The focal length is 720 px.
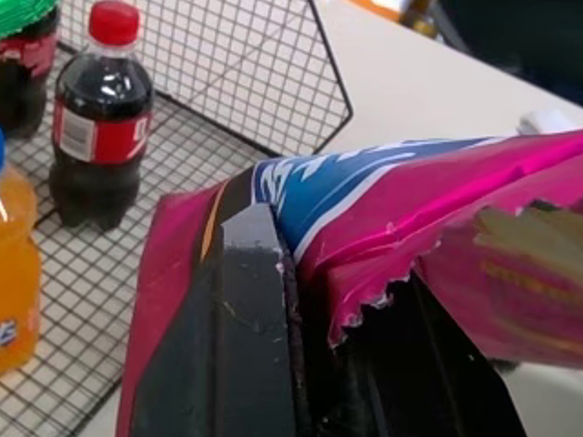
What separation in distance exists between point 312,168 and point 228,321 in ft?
0.103

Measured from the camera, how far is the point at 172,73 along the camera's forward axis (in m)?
0.606

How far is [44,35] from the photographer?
44.3 cm

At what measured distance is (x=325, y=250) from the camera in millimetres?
74

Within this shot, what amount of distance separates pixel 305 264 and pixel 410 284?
0.011 meters

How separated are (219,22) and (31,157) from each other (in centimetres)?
27.0

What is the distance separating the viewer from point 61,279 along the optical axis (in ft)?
1.418

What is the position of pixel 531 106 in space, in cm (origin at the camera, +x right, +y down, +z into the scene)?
(24.1, -11.5, 74.5)

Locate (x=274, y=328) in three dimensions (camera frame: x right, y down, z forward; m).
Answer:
(-0.002, 0.010, 0.065)

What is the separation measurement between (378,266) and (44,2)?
8.67 inches

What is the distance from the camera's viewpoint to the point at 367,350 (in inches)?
2.65

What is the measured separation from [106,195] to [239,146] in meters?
0.149

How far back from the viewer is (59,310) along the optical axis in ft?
1.367

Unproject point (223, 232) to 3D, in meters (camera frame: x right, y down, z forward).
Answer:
(-0.008, 0.001, 0.078)

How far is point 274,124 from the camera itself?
0.593m

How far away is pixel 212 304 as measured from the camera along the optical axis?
0.067m

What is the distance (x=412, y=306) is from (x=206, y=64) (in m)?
0.587

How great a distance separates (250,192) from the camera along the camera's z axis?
0.101m
